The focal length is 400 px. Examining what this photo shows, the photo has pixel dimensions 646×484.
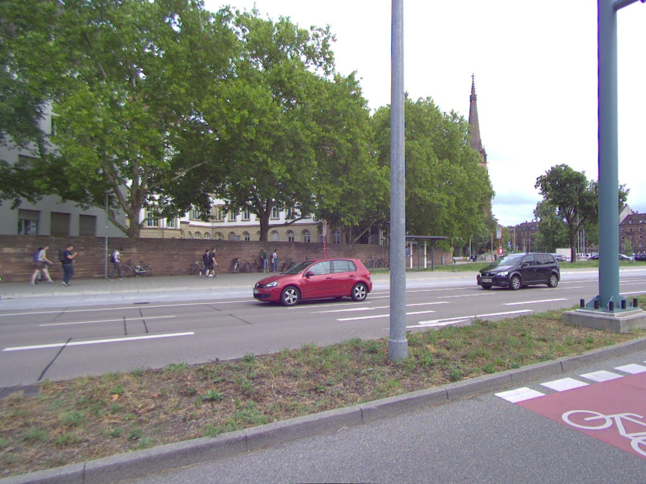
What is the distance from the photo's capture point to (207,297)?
14785 millimetres

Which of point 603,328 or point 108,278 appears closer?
point 603,328

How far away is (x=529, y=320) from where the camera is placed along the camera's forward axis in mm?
7251

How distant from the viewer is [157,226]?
52279mm

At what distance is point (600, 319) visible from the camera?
22.9 feet

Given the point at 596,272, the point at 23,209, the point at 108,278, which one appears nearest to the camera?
the point at 596,272

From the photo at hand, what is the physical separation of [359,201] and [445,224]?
72.1ft

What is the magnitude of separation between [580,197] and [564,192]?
5.63 ft

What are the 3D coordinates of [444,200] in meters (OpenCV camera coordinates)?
(11.41, -3.72, 36.94)

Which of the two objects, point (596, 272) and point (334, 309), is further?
point (334, 309)

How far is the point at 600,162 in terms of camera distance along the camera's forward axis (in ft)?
24.5

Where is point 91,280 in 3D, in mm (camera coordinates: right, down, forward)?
(-10790, 1739, 19026)

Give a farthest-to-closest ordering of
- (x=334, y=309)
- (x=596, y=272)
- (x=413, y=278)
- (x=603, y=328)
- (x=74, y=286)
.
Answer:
(x=413, y=278) → (x=74, y=286) → (x=334, y=309) → (x=596, y=272) → (x=603, y=328)

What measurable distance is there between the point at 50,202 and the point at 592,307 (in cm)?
3289

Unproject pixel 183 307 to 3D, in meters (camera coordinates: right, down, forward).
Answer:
(-4.09, 1.85, 11.83)

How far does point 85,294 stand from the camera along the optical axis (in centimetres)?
1571

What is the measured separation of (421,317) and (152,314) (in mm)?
6770

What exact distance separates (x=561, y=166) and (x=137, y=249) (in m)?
43.4

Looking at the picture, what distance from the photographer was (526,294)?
13635mm

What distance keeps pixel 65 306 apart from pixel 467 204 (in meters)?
49.5

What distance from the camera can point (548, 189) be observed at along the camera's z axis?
1725 inches

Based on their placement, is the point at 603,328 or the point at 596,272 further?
the point at 596,272

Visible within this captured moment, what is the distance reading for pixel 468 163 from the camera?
147ft
